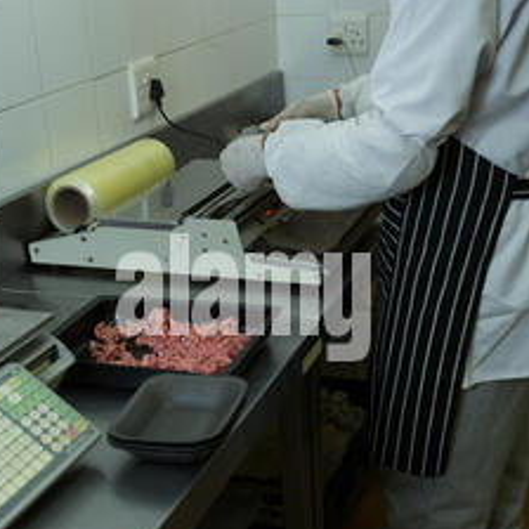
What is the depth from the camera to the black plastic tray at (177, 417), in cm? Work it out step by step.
Edges: (116, 416), (236, 420)
Real span across the line of sight ≈ 13.9 cm
Apparent span = √((236 - 116)² + (420 - 416)²) = 120 px
Focal length ≈ 940 px
Depth = focal length × real span / apparent span = 940 × 13.9 / 120 = 108.9 cm
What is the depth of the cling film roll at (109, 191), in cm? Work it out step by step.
Edges: (46, 214), (172, 153)
Real span across the line of sight ≈ 23.4 cm
Apparent span = √((172 - 46)² + (214 - 153)²) = 140 px
Depth = focal length × real span / apparent span = 940 × 23.4 / 140 = 157.1 cm
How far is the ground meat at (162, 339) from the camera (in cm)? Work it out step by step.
Edges: (92, 334), (244, 350)
Real span across the line of sight ≈ 20.8 cm
Apparent span = √((244 - 92)² + (350 - 334)²) = 153 px
Depth = focal length × real span / apparent span = 940 × 20.8 / 153 = 127.8 cm
